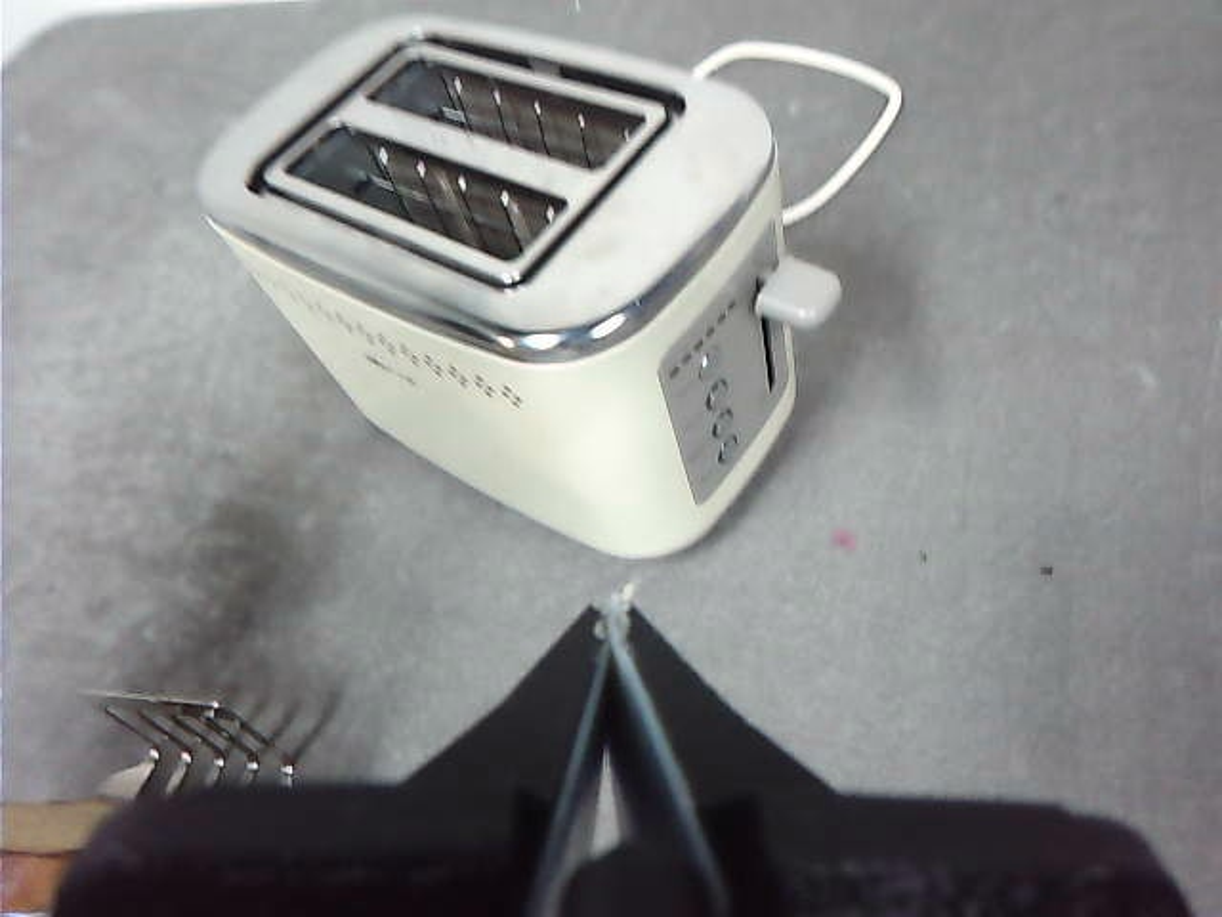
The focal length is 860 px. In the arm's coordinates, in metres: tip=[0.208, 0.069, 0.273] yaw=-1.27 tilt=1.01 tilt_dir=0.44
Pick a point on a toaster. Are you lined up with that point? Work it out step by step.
Toaster: pixel (518, 268)
Spot straight below the gripper: (758, 909)
Gap right in the picture ≈ -0.057 m
Gap up in the picture ≈ 0.180 m
Picture right, in the arm's axes = (cos(yaw), sin(yaw)) = (cos(-1.27), sin(-1.27)) = (0.296, -0.955)
Picture up, in the arm's axes = (-sin(yaw), cos(yaw)) = (0.955, 0.296)
Move = gap right × picture right + gap up × picture up = -0.057 × (0.296, -0.955) + 0.180 × (0.955, 0.296) = (0.155, 0.108) m
Goal = tip + move = (0.208, 0.069) + (0.155, 0.108) = (0.363, 0.177) m
Distance to move = √(0.155² + 0.108²) = 0.189 m
Lined up (within 0.02 m)? 0.189 ≥ 0.02, so no
